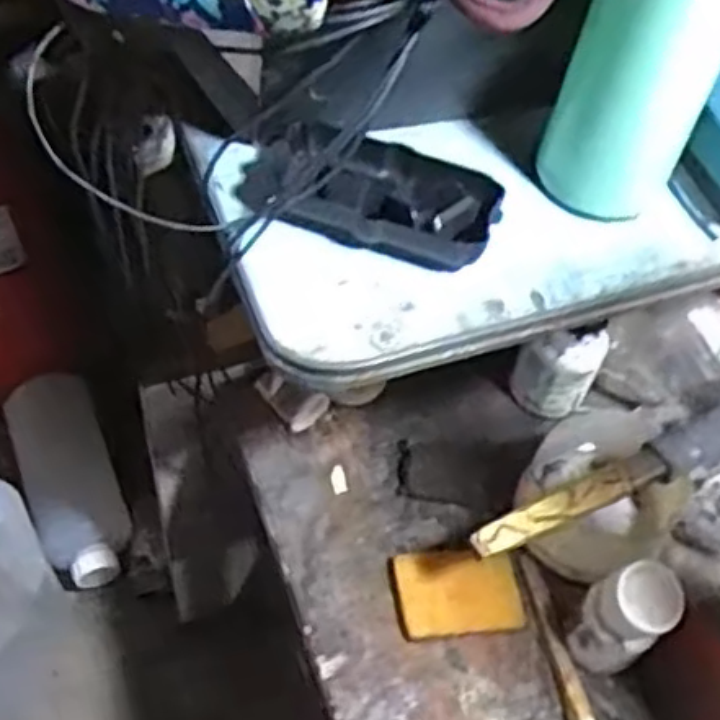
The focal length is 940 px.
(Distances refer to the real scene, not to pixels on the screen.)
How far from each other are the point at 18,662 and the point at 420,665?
1.730 feet

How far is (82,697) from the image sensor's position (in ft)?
2.907

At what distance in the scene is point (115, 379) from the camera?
95.9cm

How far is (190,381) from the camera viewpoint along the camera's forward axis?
61.8 centimetres

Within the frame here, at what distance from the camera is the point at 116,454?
102.1cm

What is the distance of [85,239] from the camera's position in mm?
800

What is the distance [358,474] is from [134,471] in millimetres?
502

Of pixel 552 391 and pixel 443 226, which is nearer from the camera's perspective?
pixel 443 226

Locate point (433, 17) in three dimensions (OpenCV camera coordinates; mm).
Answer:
(32, -148, 407)

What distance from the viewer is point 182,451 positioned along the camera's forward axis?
669mm

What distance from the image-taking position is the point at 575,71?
46.0cm

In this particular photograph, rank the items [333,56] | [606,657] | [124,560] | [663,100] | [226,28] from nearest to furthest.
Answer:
1. [226,28]
2. [333,56]
3. [663,100]
4. [606,657]
5. [124,560]

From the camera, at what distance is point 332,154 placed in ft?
1.407

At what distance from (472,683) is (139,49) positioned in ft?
1.252

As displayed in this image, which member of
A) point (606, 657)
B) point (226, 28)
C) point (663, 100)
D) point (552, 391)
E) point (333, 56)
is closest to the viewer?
point (226, 28)

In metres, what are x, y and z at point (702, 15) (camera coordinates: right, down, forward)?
(0.147, -0.148, 0.407)

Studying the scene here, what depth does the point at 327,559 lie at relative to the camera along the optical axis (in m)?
0.567

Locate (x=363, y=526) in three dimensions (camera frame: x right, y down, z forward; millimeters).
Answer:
(2, 103, 582)

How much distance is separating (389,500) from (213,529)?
21.9cm

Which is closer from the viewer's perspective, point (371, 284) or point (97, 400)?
point (371, 284)

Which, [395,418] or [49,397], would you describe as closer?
[395,418]

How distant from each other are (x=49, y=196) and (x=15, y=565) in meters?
0.291

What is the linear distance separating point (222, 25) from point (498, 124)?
208mm
